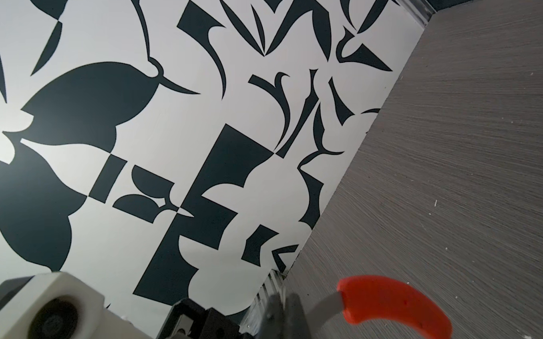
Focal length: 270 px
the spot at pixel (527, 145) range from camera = 32.9 cm
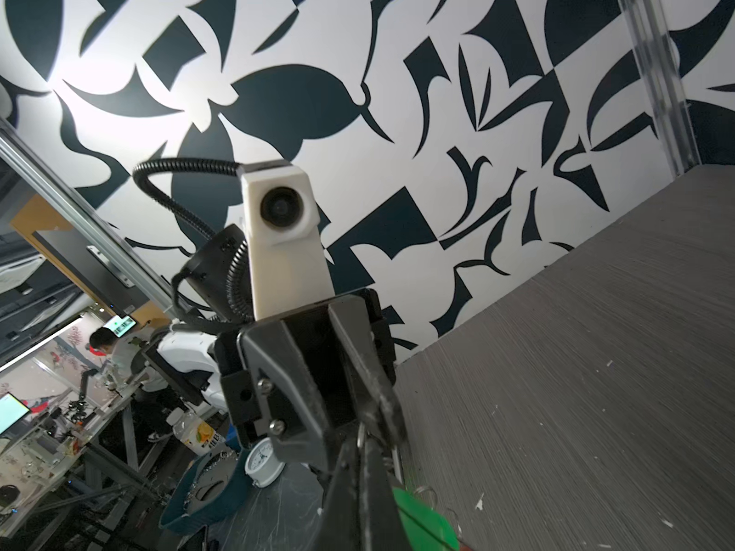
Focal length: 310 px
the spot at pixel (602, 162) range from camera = 64.5 cm
